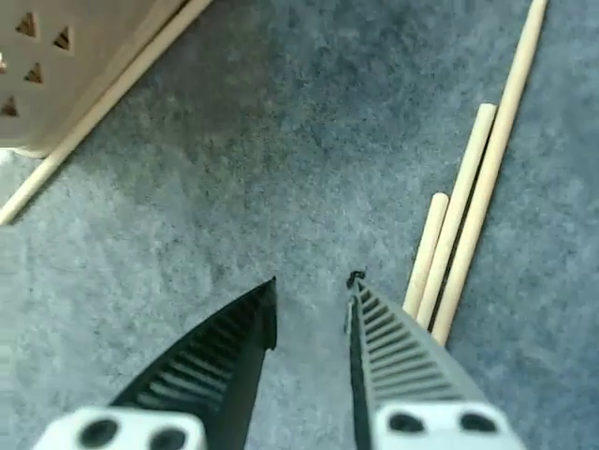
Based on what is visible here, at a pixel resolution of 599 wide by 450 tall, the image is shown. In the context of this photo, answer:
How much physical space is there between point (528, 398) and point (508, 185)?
0.082 meters

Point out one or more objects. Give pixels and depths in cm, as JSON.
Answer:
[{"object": "single chopstick", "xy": [104, 98], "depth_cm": 17.2}]

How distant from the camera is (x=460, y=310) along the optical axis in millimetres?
162

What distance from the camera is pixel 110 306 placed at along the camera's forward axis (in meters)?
0.187

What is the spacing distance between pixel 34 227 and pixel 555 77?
21.8 centimetres

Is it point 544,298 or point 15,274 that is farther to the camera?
point 15,274

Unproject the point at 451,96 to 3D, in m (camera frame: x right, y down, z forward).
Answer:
(0.055, -0.046, 0.153)

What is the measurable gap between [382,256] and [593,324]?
3.14 inches

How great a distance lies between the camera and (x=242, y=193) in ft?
0.560

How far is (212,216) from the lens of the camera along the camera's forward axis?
0.174 metres

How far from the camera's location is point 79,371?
19.5cm

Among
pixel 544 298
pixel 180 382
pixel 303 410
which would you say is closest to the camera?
pixel 180 382

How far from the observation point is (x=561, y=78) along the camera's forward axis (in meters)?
0.146

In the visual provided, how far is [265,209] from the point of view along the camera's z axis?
0.558 feet

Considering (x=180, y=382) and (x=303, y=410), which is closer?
(x=180, y=382)

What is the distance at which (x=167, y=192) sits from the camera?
177 millimetres

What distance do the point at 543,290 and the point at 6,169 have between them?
0.749 feet

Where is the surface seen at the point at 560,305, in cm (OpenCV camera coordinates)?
(9.6, 2.9, 15.6)
